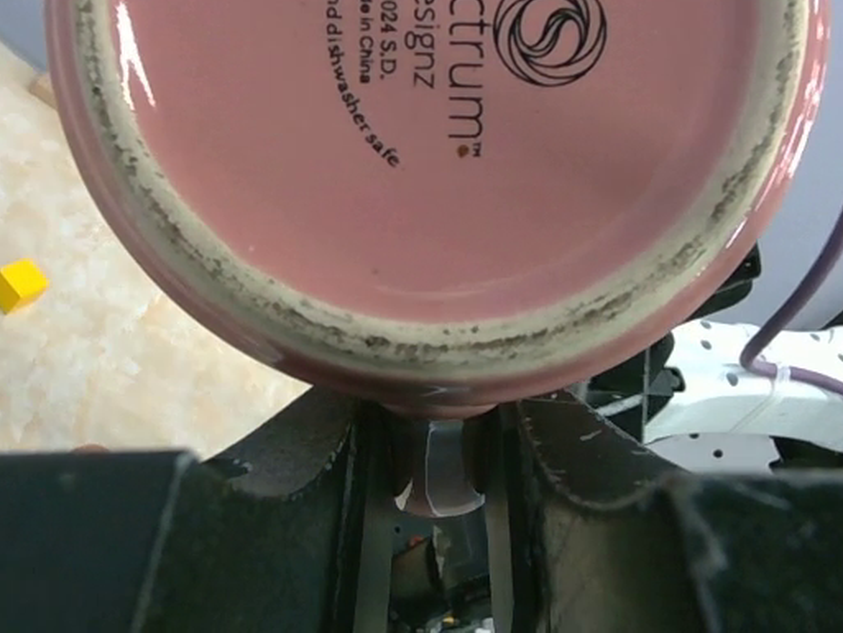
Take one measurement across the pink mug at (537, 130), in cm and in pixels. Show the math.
Actual span ≈ 7.0 cm
Opposite edges: (64, 130), (807, 130)
Span in pixels = 807 - 64 = 743 px
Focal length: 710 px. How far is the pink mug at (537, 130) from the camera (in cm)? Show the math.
Distance from the camera = focal length · actual span / span in pixels = 710 · 7.0 / 743 = 6.7 cm
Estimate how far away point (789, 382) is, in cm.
39.5
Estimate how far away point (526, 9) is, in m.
0.07
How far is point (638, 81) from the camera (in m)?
0.07
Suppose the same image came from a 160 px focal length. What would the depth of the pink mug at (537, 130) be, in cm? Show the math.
Distance from the camera = focal length · actual span / span in pixels = 160 · 7.0 / 743 = 1.5 cm
